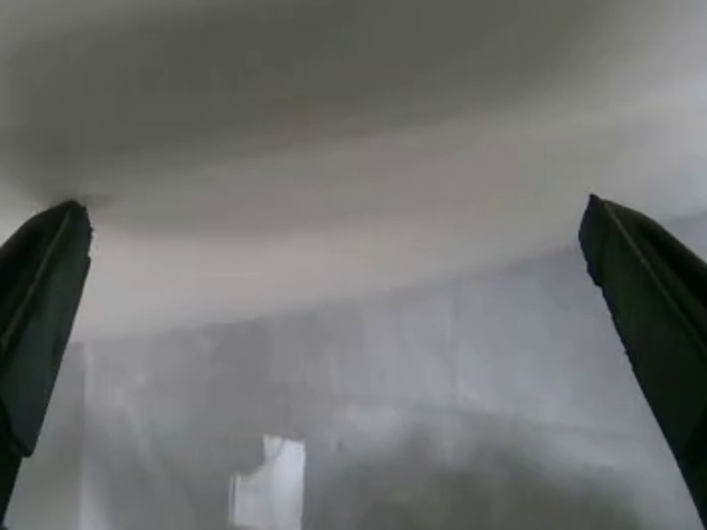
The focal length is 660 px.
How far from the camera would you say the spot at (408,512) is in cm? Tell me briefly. 75 cm, roughly.
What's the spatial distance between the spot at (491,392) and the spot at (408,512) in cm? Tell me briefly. Straight line: 17 cm.
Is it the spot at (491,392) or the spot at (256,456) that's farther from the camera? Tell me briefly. The spot at (256,456), I'd say.
